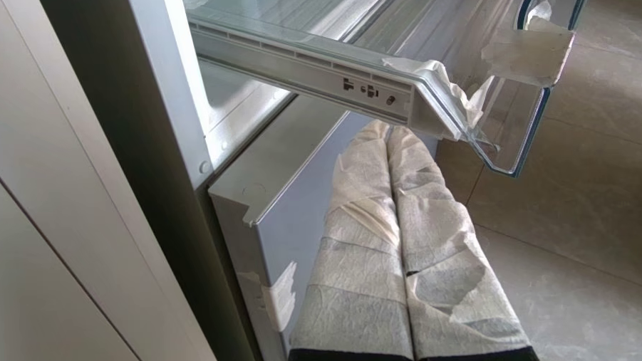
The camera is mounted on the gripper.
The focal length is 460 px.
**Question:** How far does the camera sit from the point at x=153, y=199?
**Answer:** Its depth is about 38.1 centimeters.

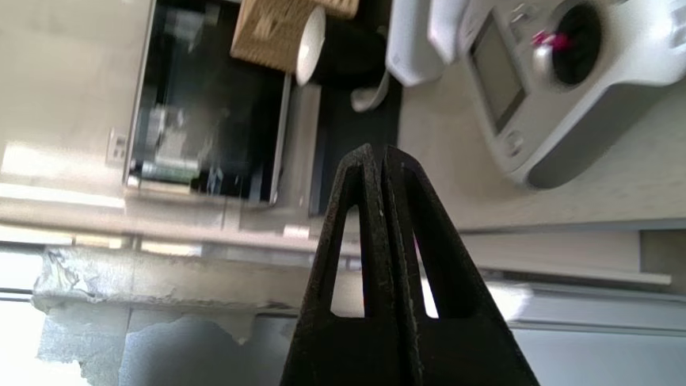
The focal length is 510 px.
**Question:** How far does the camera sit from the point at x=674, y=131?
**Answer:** Its depth is about 30.5 centimeters.

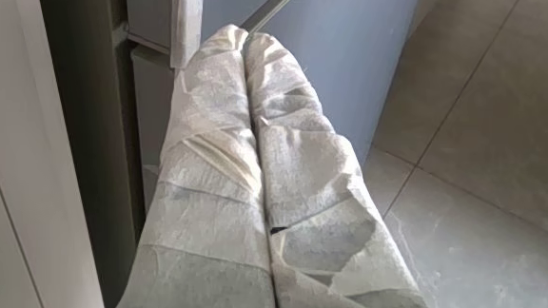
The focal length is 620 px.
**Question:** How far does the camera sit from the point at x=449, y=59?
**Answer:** Its depth is about 158.2 centimeters.

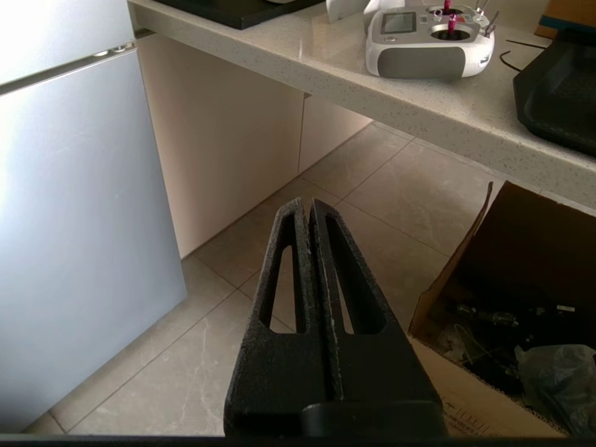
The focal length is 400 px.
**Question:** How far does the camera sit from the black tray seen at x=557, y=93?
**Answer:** Its depth is about 52.1 centimeters.

